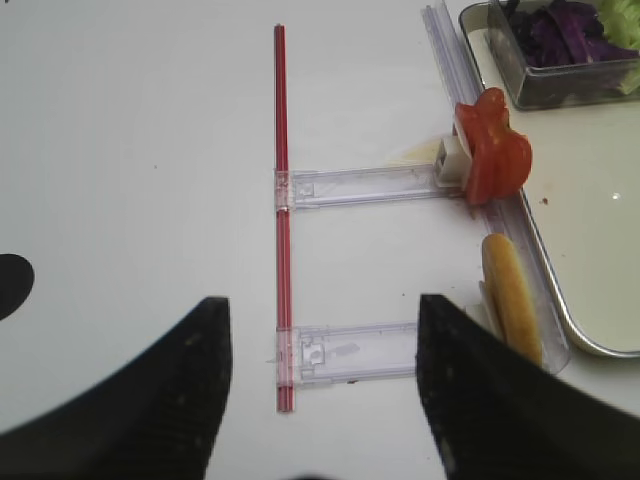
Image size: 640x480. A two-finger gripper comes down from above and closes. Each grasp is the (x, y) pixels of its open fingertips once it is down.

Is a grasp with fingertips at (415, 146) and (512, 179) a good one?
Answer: No

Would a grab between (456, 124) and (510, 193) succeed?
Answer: No

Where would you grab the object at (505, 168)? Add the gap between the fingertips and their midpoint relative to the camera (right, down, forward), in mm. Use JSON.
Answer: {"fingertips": [[438, 126], [536, 174]], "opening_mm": 84, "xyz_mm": [129, -52, 385]}

